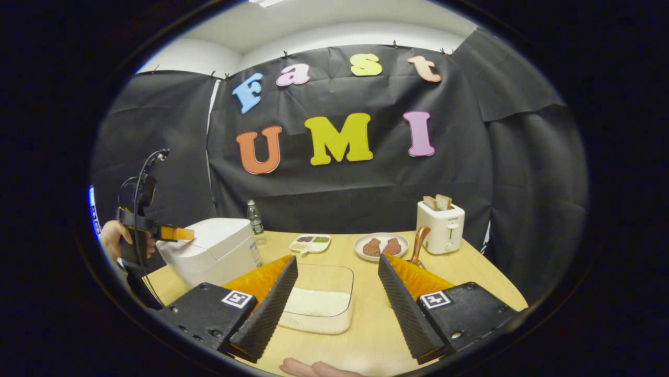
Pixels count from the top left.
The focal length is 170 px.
Operator: What depth would a depth sensor at the camera report for pixel (354, 255)? Tell me briefly.
Robot: 0.56 meters, roughly.
Operator: What depth would a depth sensor at the camera report for pixel (314, 218)? Tell me briefly.
Robot: 0.96 meters, roughly.
Operator: What depth would a depth sensor at the camera report for pixel (362, 236)? Tell me briefly.
Robot: 0.65 meters, roughly.
